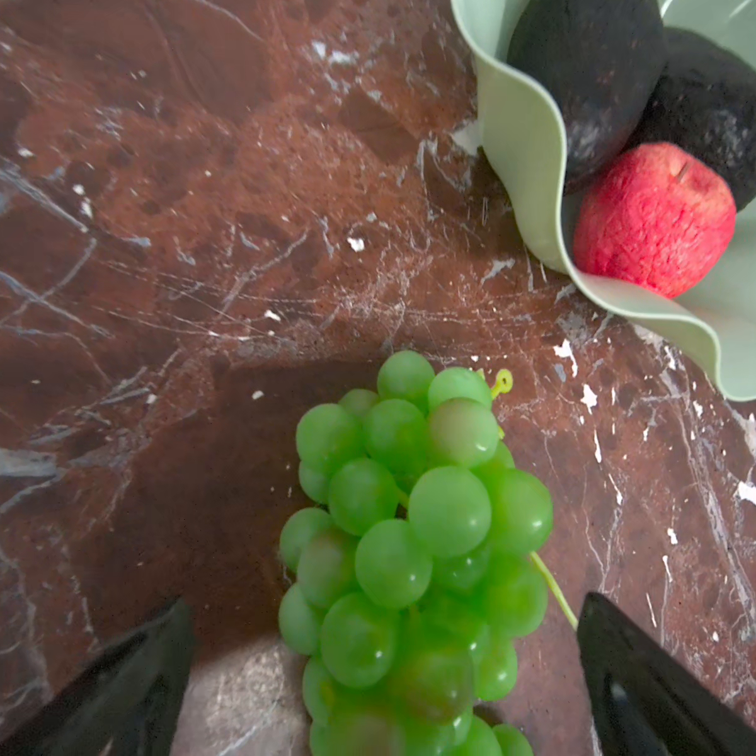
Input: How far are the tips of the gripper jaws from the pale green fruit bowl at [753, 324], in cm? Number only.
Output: 19.5
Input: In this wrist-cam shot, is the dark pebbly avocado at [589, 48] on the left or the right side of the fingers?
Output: right
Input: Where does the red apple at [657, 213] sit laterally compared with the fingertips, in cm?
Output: 10.5 to the right
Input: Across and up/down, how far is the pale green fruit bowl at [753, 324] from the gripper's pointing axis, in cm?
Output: 16.1 to the right, 2.5 up
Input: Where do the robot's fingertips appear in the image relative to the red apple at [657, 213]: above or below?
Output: below
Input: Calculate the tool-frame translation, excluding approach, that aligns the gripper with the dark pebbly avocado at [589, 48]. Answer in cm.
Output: 7.6 to the right, 11.8 up
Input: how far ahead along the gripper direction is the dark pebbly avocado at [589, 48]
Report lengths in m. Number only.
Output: 0.122
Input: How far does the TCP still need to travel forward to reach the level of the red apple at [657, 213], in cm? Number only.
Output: 10.5
